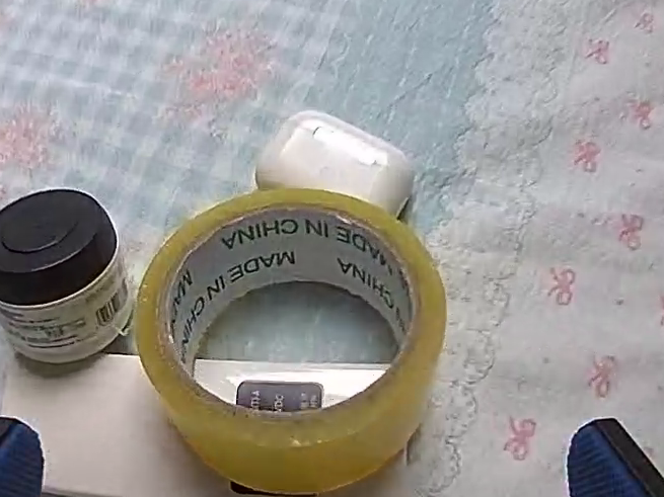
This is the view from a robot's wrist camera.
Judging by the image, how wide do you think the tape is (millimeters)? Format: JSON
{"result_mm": 91}

